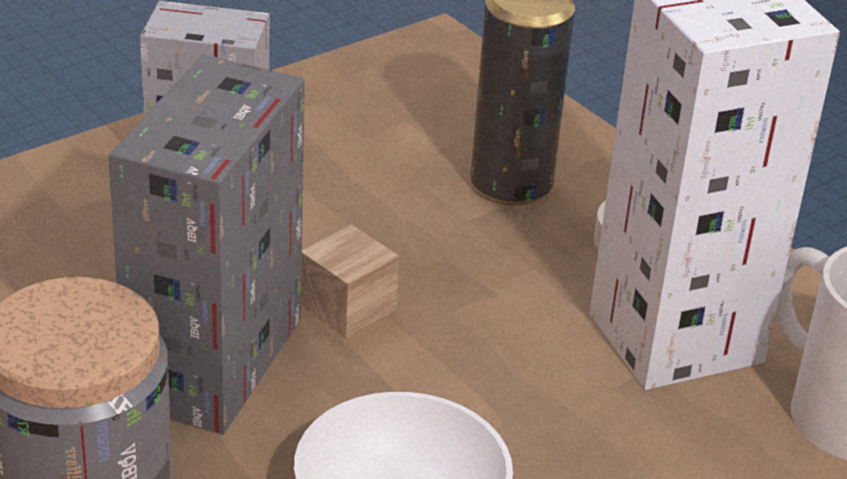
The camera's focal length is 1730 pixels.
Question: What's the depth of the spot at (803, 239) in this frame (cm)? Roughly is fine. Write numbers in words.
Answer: two hundred twelve centimetres

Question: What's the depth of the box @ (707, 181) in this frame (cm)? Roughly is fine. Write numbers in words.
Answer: eighty-seven centimetres

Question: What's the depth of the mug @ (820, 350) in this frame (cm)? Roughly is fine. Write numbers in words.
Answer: eighty-nine centimetres

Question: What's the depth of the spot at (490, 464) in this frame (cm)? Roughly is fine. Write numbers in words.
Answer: eighty-six centimetres

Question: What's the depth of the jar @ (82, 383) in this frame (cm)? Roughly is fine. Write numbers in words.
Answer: seventy-eight centimetres

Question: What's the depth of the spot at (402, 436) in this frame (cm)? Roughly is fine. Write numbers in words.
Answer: eighty-nine centimetres

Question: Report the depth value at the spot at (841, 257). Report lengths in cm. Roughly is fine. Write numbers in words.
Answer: ninety centimetres

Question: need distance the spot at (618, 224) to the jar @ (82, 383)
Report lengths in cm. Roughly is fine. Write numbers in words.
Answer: thirty-one centimetres

